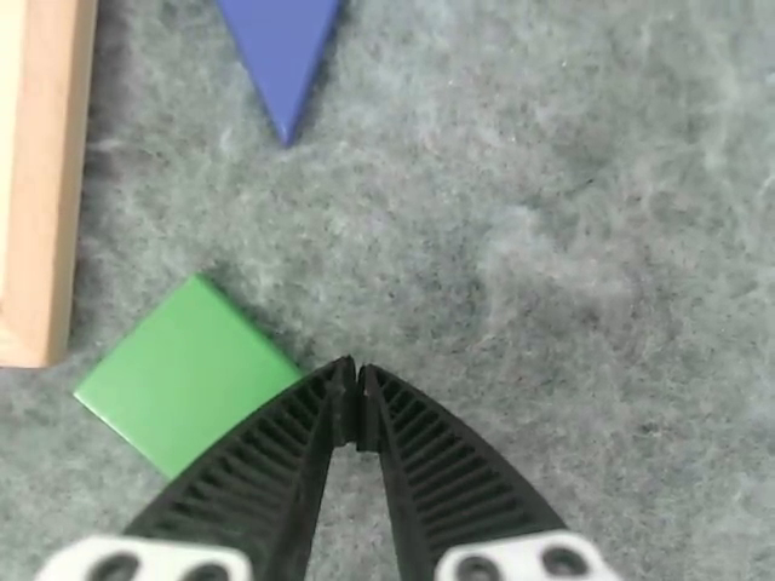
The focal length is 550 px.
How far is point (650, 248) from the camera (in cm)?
13.6
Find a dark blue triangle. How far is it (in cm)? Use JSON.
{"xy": [281, 41], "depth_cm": 11.6}
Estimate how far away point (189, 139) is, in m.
0.122
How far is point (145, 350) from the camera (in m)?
0.113
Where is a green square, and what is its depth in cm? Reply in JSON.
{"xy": [183, 377], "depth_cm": 11.4}
